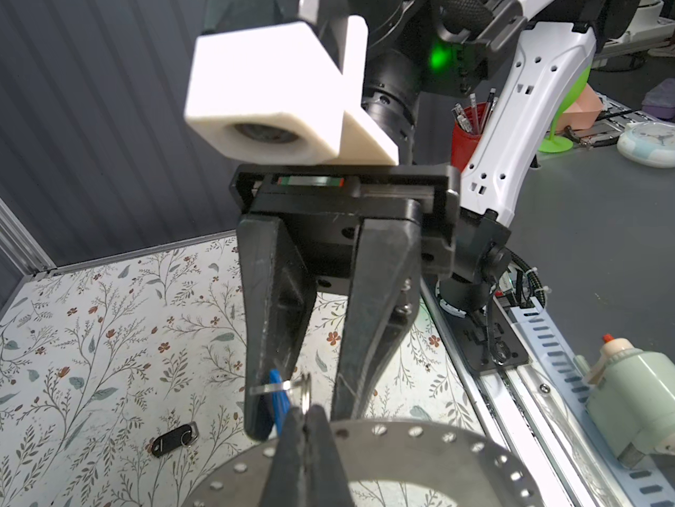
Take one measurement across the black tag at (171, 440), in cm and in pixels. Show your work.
Real span ~ 6.1 cm
Opposite edges: (148, 450), (197, 430)
Span in the image = sqrt((197 - 148)**2 + (450 - 430)**2) = 53 px
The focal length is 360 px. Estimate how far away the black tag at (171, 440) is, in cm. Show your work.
Distance from the camera = focal length * real span / span in the image = 360 * 6.1 / 53 = 41.4 cm
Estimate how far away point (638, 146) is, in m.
0.621
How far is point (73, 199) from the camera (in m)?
0.689
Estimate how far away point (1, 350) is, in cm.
57.3
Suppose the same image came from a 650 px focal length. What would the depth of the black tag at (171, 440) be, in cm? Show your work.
Distance from the camera = focal length * real span / span in the image = 650 * 6.1 / 53 = 74.8 cm
